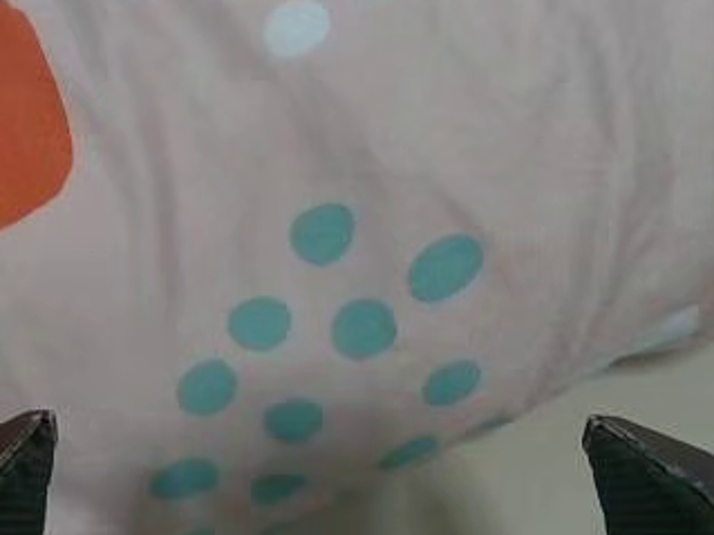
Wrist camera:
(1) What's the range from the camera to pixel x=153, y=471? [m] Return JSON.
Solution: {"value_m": 0.204}
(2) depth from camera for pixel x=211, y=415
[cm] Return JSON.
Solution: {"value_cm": 20.4}
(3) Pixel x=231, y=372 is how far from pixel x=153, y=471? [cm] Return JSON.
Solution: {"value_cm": 3.0}
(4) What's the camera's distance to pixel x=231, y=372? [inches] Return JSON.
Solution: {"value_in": 7.9}
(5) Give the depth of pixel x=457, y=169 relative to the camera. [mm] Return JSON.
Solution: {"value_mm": 200}
